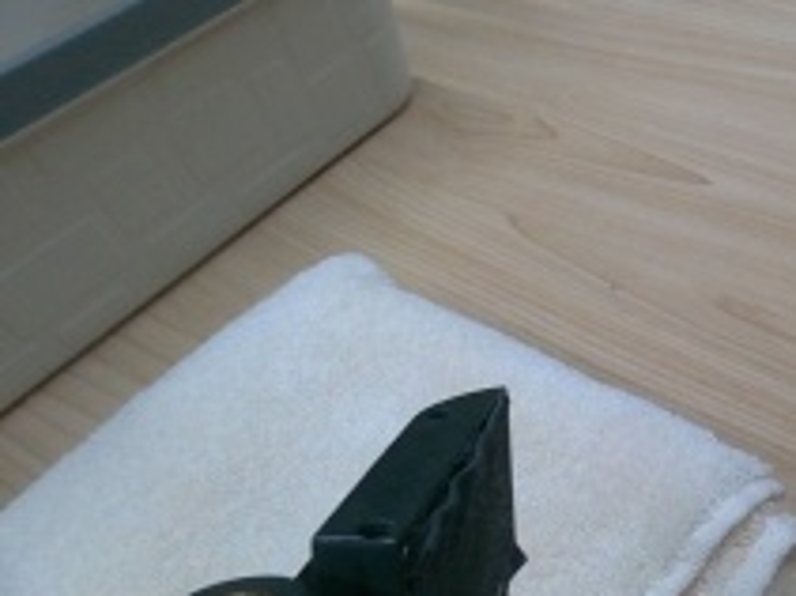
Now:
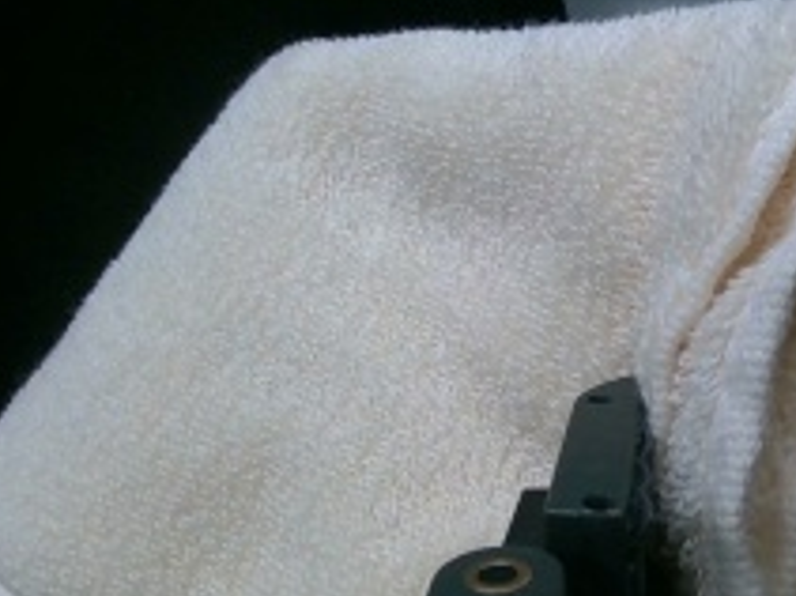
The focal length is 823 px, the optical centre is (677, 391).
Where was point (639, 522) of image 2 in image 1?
on the gripper
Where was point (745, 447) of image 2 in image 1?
moved
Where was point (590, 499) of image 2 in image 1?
on the gripper
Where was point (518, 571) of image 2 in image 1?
on the gripper
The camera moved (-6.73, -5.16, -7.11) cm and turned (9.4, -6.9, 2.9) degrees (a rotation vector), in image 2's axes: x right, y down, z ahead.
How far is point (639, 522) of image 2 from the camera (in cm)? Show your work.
Same point in image 1: it moves with the camera, so can't triangulate
Estimated depth ≈ 7.8 cm
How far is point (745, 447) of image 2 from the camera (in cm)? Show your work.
Same point in image 1: it moved, so can't triangulate
Estimated depth ≈ 7.6 cm
